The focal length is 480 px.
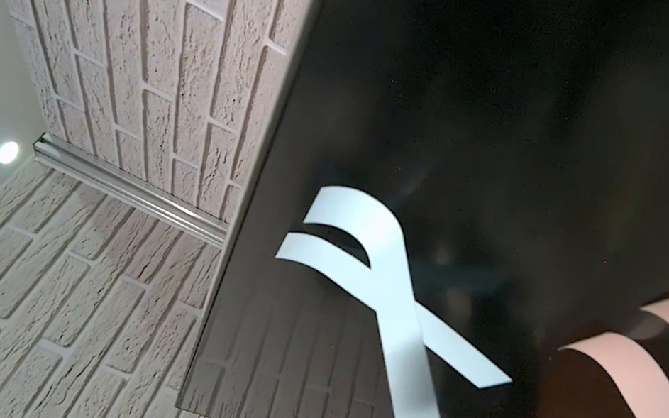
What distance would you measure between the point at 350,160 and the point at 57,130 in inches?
37.64

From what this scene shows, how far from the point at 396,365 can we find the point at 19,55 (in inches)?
33.21

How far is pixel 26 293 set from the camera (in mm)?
877

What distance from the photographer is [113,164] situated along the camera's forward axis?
3.065 feet

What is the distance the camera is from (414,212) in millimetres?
109

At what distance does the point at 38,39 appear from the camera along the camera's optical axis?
2.384ft

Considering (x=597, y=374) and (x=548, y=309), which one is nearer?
(x=548, y=309)

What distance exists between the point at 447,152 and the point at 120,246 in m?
0.939

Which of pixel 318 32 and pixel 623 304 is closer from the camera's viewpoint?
pixel 318 32

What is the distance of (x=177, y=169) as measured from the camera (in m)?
0.862

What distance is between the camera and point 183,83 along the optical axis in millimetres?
671

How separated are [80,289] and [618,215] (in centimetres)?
94.1

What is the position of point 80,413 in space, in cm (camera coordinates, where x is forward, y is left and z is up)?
(82.1, 37.0, -28.6)

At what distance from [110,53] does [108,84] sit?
68 mm

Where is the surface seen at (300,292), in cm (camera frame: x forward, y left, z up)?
(17.3, 1.0, -2.7)

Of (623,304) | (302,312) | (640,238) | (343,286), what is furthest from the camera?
(302,312)

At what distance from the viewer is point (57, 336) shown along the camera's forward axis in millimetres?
859

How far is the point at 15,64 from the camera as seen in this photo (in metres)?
0.787

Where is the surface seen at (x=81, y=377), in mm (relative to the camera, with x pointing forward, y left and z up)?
(843, 379, -242)

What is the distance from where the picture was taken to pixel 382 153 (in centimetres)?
9.7

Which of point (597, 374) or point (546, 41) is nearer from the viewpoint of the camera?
point (546, 41)

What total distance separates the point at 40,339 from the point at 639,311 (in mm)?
921

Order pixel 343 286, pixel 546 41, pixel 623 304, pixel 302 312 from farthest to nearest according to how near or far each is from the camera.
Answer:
pixel 302 312
pixel 343 286
pixel 623 304
pixel 546 41
